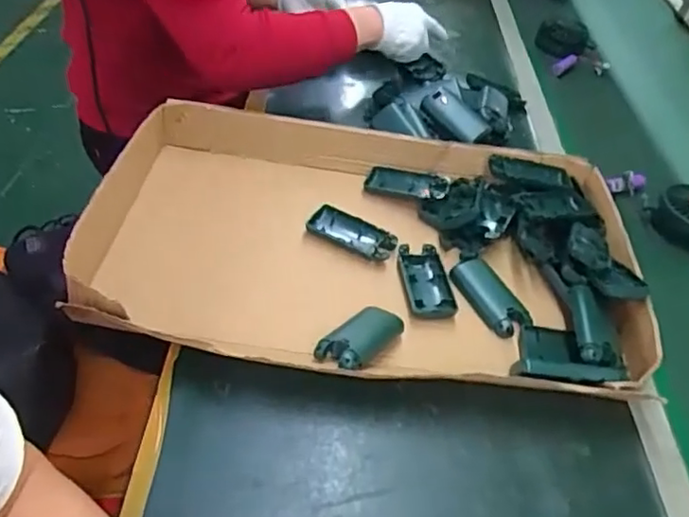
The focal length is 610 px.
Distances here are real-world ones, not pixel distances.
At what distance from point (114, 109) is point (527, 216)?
0.62 metres

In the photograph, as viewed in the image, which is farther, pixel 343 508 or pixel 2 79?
pixel 2 79

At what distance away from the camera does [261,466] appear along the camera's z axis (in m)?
0.46

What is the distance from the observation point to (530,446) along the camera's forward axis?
497mm

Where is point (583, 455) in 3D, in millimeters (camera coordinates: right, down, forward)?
(194, 160, 495)

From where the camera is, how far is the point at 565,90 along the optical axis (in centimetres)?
102.0

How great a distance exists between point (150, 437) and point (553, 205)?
0.47 m

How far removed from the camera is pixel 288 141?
0.71 metres

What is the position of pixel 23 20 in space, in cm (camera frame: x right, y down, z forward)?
(-108.6, -80.5, 206.2)

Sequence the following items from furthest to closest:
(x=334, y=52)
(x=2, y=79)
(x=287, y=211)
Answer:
1. (x=2, y=79)
2. (x=334, y=52)
3. (x=287, y=211)

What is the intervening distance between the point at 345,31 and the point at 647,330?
0.51m

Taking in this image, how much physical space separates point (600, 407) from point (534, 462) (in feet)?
0.31

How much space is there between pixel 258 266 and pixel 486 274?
23.1 cm

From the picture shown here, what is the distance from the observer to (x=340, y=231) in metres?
0.65

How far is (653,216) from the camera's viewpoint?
2.441 feet

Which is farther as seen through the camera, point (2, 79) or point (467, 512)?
point (2, 79)

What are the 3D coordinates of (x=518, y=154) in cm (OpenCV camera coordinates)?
(20.0, -11.9, 70.2)

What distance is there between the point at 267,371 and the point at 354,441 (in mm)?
94

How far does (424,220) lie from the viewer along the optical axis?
26.62 inches

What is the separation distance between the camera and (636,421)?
1.727 ft

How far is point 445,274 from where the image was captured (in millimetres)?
624

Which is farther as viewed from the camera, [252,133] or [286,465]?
[252,133]

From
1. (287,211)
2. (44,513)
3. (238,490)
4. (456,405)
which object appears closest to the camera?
(44,513)
